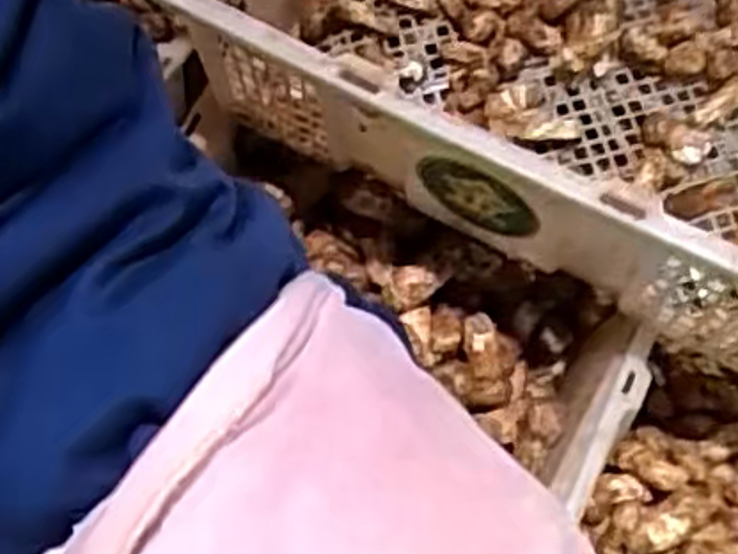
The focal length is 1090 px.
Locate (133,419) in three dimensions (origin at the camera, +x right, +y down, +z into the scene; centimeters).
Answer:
(-5.9, 3.6, 27.5)

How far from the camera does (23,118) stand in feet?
0.893

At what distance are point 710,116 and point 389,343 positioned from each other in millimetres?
529

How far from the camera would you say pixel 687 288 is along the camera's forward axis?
2.145ft

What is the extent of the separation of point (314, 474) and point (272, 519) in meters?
0.015

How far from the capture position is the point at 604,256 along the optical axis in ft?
2.230

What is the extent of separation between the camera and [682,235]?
581mm

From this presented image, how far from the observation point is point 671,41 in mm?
764

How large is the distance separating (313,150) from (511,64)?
15.5 cm

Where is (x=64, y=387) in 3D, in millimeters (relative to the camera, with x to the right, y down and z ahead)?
(-75, 27, 268)

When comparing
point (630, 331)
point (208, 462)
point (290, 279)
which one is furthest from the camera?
point (630, 331)

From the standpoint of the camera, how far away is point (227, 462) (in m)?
0.278

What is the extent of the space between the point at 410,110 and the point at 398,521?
14.85 inches

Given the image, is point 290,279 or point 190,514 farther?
point 290,279

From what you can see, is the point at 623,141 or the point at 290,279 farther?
the point at 623,141

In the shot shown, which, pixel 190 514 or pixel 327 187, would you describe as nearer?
pixel 190 514

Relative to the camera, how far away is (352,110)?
2.245ft

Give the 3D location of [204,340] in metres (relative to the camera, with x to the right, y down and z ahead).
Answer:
(-0.043, 0.016, 0.282)

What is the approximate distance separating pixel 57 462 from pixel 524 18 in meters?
0.593

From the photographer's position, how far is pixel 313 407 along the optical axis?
0.920ft

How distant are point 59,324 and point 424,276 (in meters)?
0.524

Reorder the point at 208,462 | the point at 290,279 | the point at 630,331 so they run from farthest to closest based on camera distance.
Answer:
the point at 630,331 > the point at 290,279 > the point at 208,462

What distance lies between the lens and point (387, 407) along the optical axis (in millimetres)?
282
